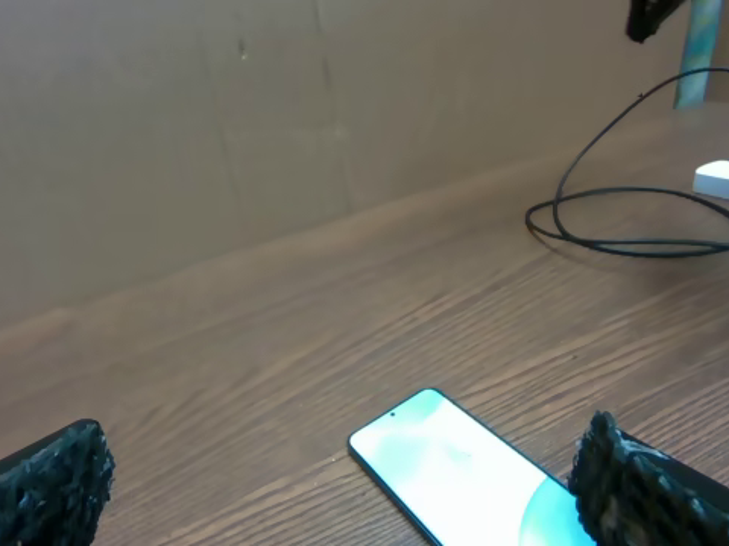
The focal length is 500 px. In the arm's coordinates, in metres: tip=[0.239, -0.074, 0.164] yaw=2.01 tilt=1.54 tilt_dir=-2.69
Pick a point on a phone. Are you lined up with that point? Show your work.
Phone: pixel (474, 493)
Going straight down, the gripper lands: below the image
Error right in the image ≈ 0.046 m
Error up in the image ≈ 0.112 m
Image right, in the arm's axes = (cos(yaw), sin(yaw)) = (cos(2.01), sin(2.01)) = (-0.425, 0.905)
Image up, in the arm's axes = (-sin(yaw), cos(yaw)) = (-0.905, -0.425)
Move = error right * image right + error up * image up = 0.046 * (-0.425, 0.905) + 0.112 * (-0.905, -0.425) = (-0.121, -0.006) m
Target = tip + move = (0.239, -0.074) + (-0.121, -0.006) = (0.118, -0.080) m
Length of the move = sqrt((-0.121)^2 + (-0.006)^2) = 0.121 m
Lined up (within 0.02 m)? 0.121 >= 0.02, so no
